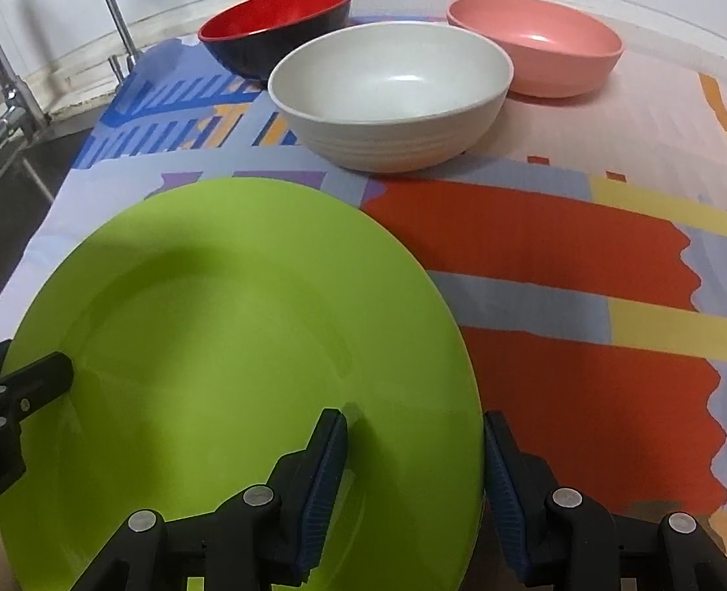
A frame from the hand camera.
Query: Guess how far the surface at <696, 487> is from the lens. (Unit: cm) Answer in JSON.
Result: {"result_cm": 10.6}
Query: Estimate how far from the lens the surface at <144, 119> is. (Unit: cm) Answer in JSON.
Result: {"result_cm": 30.6}
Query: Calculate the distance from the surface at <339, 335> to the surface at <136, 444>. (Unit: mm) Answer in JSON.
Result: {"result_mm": 98}
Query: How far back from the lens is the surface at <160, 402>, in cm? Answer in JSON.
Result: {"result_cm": 14.6}
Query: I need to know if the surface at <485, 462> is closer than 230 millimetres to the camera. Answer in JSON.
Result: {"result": true}
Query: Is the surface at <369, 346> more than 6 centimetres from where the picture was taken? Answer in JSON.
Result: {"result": true}
